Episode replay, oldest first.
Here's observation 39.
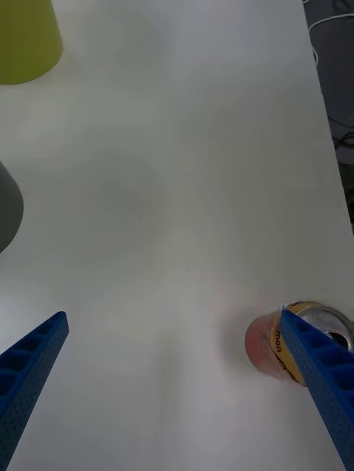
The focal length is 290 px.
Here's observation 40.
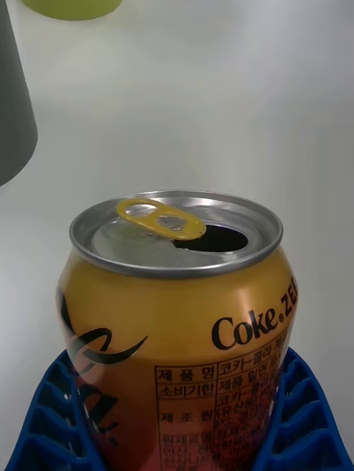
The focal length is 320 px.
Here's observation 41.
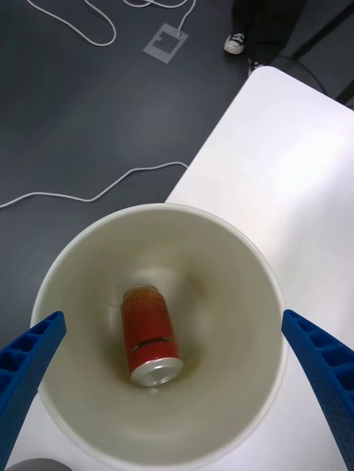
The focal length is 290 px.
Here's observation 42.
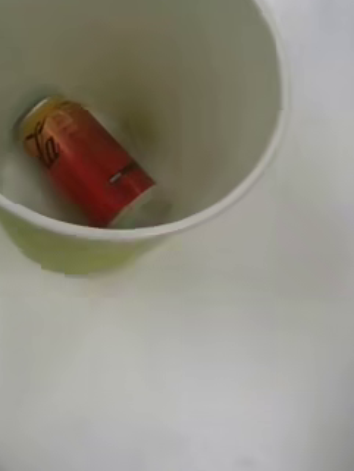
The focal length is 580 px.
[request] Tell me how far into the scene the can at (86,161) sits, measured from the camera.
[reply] Roughly 43 cm.
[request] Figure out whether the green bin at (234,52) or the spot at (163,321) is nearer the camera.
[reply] the green bin at (234,52)
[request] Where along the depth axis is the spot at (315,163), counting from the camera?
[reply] Depth: 61 cm.
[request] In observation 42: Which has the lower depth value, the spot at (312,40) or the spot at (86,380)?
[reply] The nearer one is the spot at (86,380).
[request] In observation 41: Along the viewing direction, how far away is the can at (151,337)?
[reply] It's roughly 31 cm from the lens.
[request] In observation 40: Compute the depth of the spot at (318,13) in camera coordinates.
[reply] I'd say 55 cm.
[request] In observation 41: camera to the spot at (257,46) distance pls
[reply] That's 144 cm.
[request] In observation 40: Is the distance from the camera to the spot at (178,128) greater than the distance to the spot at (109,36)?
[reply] no
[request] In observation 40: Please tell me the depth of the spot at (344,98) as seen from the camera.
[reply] The depth is 46 cm.
